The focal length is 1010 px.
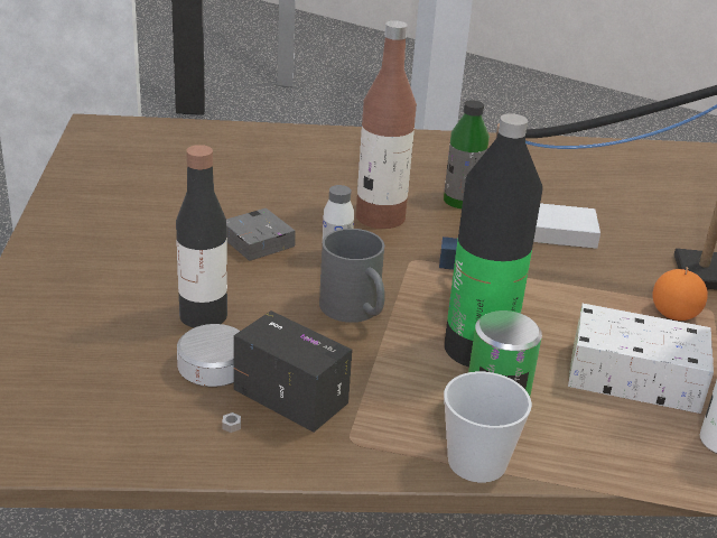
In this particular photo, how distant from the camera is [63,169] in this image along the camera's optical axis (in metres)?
1.609

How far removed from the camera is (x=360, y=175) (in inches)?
58.82

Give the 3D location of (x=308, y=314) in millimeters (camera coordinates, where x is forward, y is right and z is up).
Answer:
(1312, -64, -59)

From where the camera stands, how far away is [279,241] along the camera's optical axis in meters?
1.429

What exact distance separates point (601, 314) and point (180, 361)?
1.671 feet

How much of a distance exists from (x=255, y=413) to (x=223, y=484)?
4.61 inches

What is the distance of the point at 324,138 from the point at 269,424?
2.493 feet

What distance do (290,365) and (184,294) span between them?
224mm

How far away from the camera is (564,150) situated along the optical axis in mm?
1791

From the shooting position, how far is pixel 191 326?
4.172ft

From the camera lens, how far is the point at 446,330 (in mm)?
1255

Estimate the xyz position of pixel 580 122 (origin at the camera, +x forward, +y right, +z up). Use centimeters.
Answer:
(135.4, 29.9, 19.6)

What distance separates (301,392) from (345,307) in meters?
0.212

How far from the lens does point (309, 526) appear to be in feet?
6.026

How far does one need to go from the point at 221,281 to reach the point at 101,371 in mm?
178

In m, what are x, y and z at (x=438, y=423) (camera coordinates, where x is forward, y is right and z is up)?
(1.144, 0.091, -0.174)

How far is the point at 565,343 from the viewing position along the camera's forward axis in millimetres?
1290

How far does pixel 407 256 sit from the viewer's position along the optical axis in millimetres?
1451
